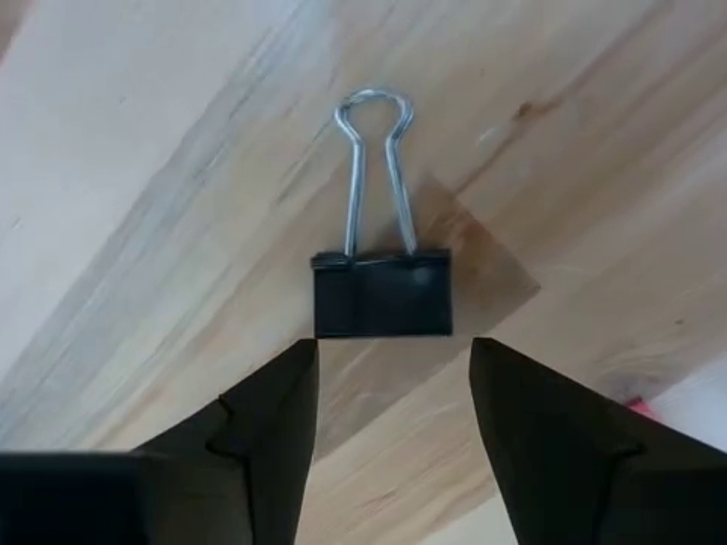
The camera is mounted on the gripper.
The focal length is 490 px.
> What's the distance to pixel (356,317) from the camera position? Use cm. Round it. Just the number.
12
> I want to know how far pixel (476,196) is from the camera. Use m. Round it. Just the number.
0.12
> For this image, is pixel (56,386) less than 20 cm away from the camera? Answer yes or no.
Yes.
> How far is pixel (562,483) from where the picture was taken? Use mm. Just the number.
70
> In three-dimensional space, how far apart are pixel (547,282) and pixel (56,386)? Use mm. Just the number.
149
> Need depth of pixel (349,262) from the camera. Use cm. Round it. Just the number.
12
